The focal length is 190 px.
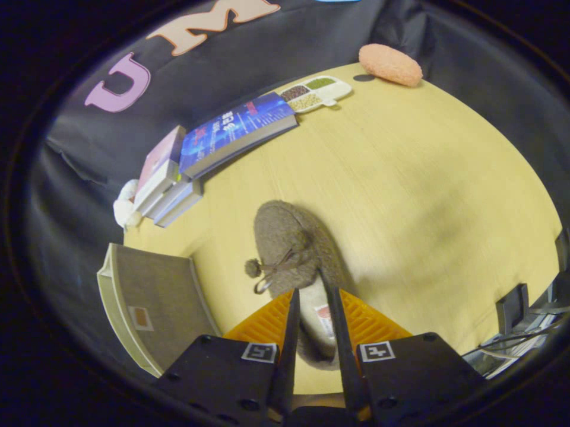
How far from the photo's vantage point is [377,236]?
236 mm

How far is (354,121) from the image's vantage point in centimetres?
32.4

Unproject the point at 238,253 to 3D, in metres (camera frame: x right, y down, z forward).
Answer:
(-0.080, 0.076, 0.316)

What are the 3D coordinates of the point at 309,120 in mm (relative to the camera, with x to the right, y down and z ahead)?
(42, -226, 369)

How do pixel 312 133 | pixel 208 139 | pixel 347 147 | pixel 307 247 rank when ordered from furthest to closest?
pixel 208 139 → pixel 312 133 → pixel 347 147 → pixel 307 247

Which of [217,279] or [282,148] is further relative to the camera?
[282,148]

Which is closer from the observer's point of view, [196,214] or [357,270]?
[357,270]

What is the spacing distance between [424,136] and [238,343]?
401 mm

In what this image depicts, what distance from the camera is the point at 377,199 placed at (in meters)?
0.254

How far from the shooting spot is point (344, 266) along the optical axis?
0.239 m

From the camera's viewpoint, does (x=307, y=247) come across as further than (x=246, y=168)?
No

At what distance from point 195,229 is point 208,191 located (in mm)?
100

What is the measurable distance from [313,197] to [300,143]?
5.36 inches

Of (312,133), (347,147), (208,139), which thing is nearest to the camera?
(347,147)

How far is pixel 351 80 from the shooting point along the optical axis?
390 millimetres

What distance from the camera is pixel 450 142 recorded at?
0.232 meters

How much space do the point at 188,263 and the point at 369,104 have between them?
0.535m

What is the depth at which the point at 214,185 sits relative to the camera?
408 millimetres

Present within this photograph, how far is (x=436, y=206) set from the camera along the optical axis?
0.702 ft

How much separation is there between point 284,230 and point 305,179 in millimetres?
130

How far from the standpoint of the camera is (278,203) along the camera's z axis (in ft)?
0.817

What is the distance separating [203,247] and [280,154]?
9.98 inches

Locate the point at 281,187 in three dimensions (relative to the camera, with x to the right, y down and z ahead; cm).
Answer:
(-0.6, -5.1, 32.7)
